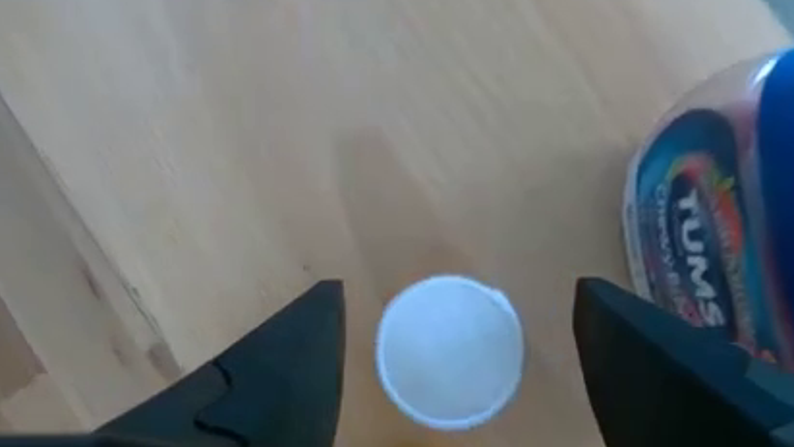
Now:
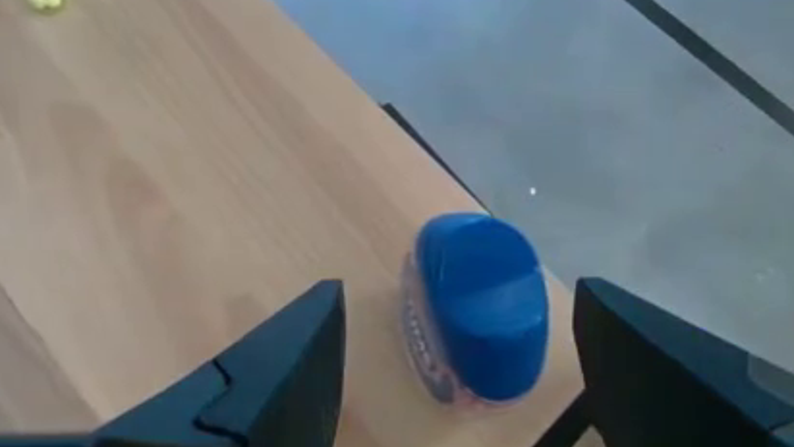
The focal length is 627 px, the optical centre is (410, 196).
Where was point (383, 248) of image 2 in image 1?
[604, 77]
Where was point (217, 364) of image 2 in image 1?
on the gripper
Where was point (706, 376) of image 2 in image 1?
on the gripper
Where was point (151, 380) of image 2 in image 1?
[222, 254]
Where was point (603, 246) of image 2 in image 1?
hidden
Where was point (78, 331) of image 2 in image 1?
[110, 165]
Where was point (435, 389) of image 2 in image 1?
hidden
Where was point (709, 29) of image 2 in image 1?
out of view
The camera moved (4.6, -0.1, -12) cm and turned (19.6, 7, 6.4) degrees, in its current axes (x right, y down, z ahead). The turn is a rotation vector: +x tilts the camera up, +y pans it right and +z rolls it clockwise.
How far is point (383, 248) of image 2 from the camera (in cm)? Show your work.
Same point in image 1: (604, 77)
Lens distortion: small
With the camera's turn undone = (604, 77) rotated by (-19.6, -7, -6.4) degrees = (519, 278)
Shift in x = 519 - 383 = 136 px
Pixels from centre = 519 - 410 = 109 px
Depth = (focal length × move right - pixels from centre × move ahead) / shift = (627 × 4.6 - 109 × (-12)) / 136 = (2884.2 - (-1308)) / 136 = 4192.2 / 136 = 30.8 cm
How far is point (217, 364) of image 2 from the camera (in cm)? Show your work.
Same point in image 1: it moves with the camera, so can't triangulate
Depth by eye ≈ 7.3 cm
